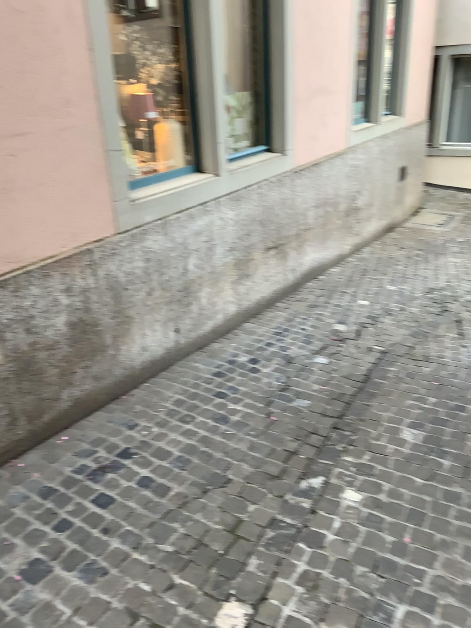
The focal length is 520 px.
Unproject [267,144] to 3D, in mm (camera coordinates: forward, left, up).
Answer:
(4523, -285, 1402)

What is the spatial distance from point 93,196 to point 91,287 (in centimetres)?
47

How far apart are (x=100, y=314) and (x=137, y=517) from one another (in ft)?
3.67

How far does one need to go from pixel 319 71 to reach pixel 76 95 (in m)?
2.81

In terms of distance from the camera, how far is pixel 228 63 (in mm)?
4160

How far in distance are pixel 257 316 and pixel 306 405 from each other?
133 cm

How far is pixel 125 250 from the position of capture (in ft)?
9.72

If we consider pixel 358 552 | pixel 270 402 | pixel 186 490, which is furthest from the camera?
pixel 270 402

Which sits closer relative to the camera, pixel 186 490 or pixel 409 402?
pixel 186 490

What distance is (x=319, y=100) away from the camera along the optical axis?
15.5 ft

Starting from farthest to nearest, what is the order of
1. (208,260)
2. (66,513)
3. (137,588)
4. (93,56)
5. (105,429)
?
(208,260) → (105,429) → (93,56) → (66,513) → (137,588)

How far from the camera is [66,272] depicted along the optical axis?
263 cm

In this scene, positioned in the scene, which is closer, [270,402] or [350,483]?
[350,483]

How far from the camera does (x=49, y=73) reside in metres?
2.36

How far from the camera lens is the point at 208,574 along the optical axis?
1.95 meters

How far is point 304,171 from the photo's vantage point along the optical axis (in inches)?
184

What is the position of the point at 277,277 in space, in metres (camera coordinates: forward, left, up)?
(4.53, -0.37, 0.26)

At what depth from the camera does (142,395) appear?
3199 mm

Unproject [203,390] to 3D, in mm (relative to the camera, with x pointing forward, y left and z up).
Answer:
(3293, 194, -521)

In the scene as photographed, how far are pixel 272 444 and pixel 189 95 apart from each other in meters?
2.39

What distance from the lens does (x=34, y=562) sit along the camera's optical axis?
1.98 m

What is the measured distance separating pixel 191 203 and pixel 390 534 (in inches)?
88.4

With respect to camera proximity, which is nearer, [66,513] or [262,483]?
[66,513]
